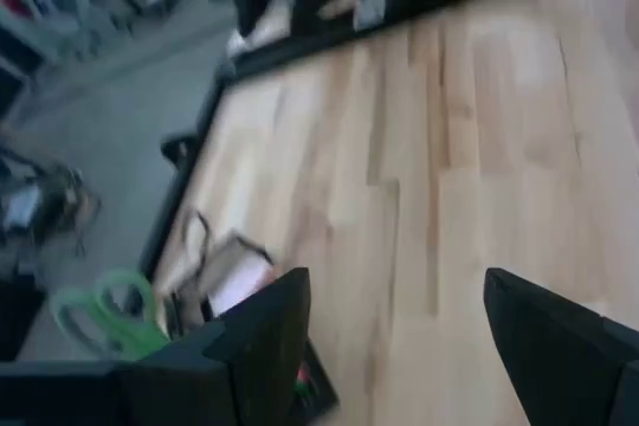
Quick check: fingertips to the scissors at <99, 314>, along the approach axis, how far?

16.7 cm

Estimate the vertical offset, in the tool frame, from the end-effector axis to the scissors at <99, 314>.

down 13.5 cm

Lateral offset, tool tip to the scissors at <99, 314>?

left 22.8 cm

